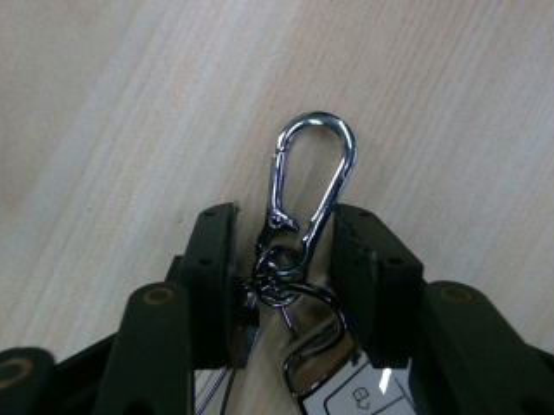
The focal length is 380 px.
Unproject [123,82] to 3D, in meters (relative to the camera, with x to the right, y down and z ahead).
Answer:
(-0.043, -0.035, 0.103)

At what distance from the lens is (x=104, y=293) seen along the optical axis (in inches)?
4.31

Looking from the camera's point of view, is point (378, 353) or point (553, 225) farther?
point (553, 225)

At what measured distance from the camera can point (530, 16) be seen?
0.108 meters

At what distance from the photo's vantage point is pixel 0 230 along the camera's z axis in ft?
0.346

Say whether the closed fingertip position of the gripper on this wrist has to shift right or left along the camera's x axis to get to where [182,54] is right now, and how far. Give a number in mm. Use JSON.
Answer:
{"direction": "left", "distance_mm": 29}

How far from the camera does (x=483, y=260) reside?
0.116 metres

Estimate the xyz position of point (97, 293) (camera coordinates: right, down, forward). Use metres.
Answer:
(-0.054, 0.026, 0.109)

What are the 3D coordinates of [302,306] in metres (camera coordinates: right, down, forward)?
(0.007, 0.030, 0.113)

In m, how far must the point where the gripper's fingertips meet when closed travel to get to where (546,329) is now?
0.085

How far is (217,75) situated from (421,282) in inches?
2.94

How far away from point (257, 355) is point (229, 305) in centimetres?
4.7

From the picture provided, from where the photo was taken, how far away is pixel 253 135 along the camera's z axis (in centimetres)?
10.7

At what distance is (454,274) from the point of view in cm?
11.5

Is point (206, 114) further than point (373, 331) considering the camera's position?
Yes

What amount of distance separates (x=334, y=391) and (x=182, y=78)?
0.096 meters

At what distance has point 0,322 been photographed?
0.356ft

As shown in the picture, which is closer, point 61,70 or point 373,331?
point 373,331

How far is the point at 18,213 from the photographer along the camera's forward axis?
0.105m

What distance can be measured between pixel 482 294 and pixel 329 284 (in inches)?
1.67

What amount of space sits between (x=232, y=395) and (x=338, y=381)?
35 mm

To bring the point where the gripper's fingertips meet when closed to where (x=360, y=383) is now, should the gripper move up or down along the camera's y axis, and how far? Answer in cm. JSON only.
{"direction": "down", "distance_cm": 4.0}

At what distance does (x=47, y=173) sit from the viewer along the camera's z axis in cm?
10.4

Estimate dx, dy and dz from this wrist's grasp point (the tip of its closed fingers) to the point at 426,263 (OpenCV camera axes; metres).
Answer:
(0.042, 0.009, 0.001)
